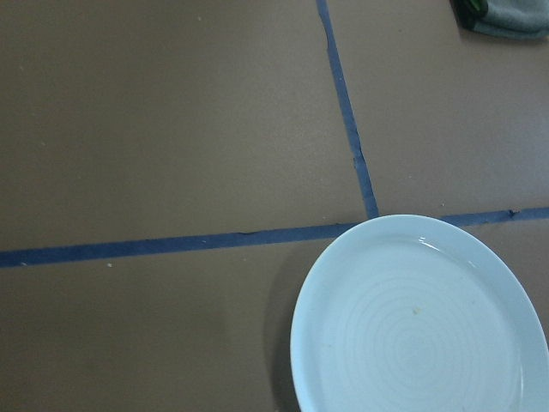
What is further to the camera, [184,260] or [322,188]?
[322,188]

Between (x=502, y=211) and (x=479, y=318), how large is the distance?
97mm

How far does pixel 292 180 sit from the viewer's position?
0.973 ft

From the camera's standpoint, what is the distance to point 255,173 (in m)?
0.29

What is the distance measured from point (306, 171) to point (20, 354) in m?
0.21

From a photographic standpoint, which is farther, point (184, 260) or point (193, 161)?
point (193, 161)

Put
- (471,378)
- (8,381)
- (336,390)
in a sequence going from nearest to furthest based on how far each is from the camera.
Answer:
(8,381)
(336,390)
(471,378)

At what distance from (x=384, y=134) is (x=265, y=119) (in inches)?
3.97

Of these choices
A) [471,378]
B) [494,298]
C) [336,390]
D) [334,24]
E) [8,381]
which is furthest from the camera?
[334,24]

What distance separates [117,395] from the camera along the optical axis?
22.3cm

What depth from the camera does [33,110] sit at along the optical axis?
0.881 feet

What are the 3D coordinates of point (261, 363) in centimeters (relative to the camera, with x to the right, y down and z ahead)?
(-0.8, 9.6, 24.6)

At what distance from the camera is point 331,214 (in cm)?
29.5

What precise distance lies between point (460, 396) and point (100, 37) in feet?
1.18

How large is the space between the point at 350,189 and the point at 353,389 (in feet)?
0.46

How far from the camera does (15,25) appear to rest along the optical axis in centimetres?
28.5

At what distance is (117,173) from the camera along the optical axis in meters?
0.27

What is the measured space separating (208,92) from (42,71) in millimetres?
115

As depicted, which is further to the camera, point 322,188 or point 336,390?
point 322,188

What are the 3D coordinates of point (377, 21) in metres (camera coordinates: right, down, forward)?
(0.095, -0.175, 0.373)

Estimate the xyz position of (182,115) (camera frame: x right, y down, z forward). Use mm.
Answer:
(-68, -68, 293)

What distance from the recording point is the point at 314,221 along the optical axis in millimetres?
290

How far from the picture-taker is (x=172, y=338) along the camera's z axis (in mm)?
239
